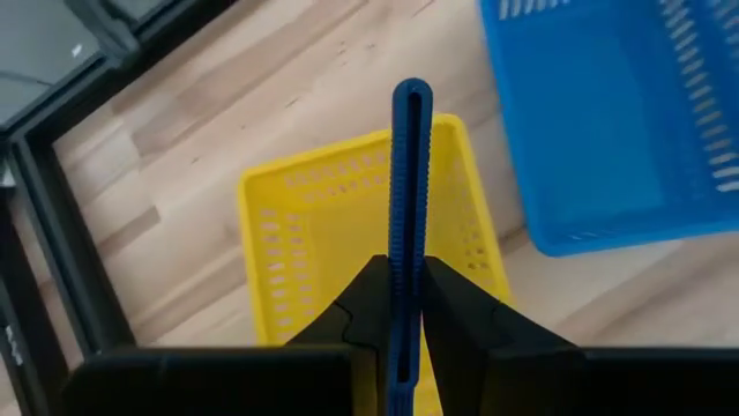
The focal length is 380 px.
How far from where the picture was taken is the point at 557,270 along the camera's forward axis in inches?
7.98

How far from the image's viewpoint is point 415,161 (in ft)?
0.306

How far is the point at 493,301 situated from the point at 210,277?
214 millimetres

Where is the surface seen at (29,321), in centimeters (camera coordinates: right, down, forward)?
(-23.5, 7.5, 25.3)

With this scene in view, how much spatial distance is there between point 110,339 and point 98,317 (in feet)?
0.055

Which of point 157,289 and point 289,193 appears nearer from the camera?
point 289,193

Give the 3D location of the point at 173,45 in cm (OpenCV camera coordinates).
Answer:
(-14.7, -12.2, 27.3)

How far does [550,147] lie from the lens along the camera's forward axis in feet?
0.688

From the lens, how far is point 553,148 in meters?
0.209

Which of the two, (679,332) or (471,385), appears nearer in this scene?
(471,385)

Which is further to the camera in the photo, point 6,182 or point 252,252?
point 6,182

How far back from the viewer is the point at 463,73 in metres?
0.228

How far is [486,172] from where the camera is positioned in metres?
0.217

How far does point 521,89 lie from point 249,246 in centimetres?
17.5

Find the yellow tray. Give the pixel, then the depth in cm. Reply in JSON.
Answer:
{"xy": [345, 231], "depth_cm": 22.4}

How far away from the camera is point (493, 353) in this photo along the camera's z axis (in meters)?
0.056

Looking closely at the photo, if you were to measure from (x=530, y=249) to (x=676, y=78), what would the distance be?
0.390ft

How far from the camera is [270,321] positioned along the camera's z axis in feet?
0.587
